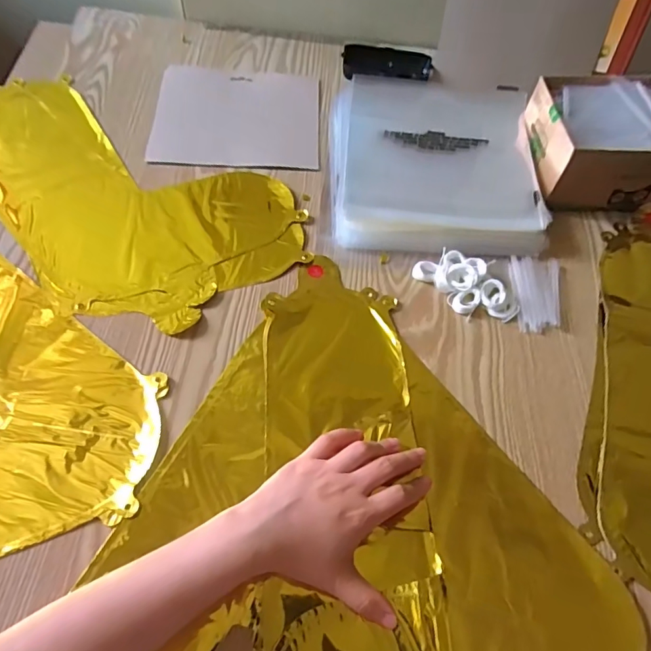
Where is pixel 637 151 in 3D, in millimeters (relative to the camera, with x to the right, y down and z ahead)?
(307, -165, 496)

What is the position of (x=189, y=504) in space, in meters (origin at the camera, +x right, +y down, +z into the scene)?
(-0.104, 0.138, 0.337)

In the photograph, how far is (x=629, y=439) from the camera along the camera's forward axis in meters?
0.392

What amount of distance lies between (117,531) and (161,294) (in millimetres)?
219

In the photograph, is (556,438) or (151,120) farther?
(151,120)

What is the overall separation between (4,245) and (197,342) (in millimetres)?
231

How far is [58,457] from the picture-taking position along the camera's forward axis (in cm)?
35.3

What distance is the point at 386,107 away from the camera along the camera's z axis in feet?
1.903

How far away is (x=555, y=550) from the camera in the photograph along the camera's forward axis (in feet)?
1.100

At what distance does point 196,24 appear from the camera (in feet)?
2.331

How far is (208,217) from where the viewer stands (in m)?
0.504

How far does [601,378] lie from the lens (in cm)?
42.5

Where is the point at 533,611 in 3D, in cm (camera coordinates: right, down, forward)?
(15.0, 20.7, 31.2)

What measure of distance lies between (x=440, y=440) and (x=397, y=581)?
119 millimetres

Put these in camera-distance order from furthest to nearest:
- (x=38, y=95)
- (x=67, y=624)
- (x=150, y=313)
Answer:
1. (x=38, y=95)
2. (x=150, y=313)
3. (x=67, y=624)

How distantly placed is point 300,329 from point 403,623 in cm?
25.5

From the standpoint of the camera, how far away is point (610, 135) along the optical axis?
511 mm

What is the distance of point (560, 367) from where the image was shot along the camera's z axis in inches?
16.89

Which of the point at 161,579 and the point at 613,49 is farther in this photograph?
the point at 613,49

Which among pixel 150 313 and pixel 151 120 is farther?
pixel 151 120

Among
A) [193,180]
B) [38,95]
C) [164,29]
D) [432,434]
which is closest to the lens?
[432,434]

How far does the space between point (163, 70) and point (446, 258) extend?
1.475ft

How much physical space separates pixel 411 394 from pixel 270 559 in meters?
0.185
